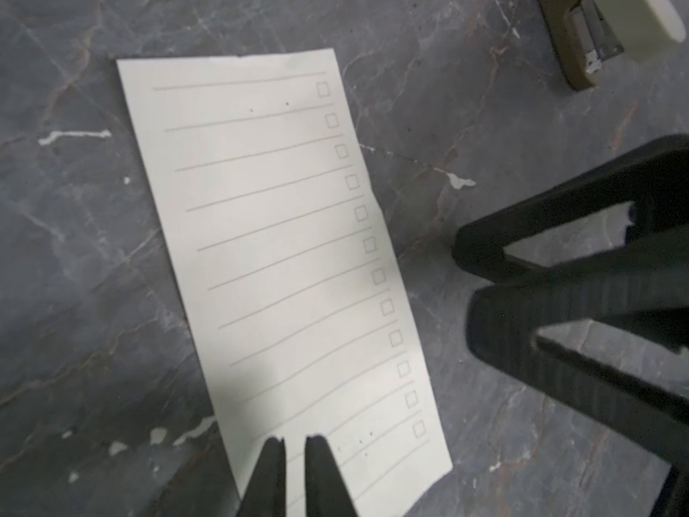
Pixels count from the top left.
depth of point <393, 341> Maybe 140 millimeters.
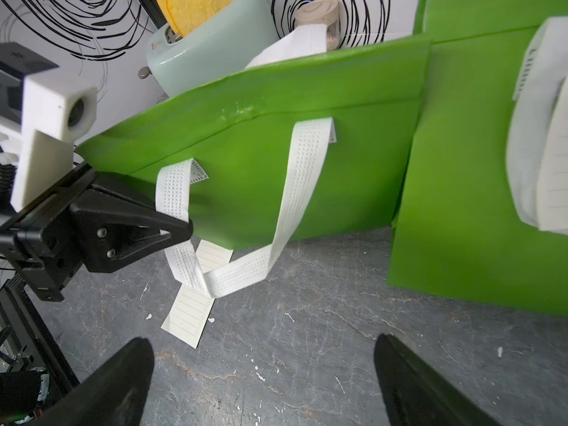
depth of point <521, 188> Maybe 164 millimeters.
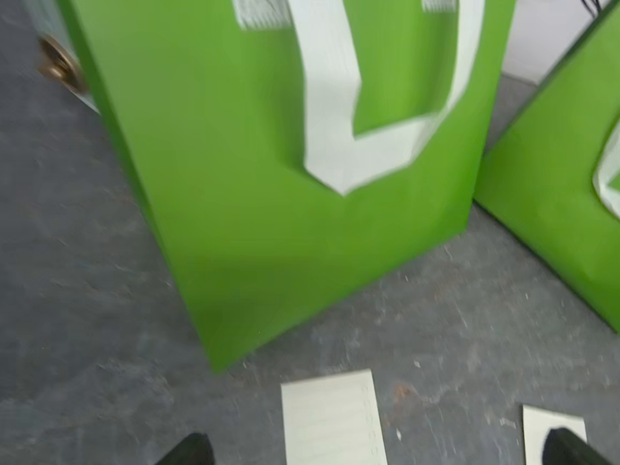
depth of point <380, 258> Maybe 259 millimeters.
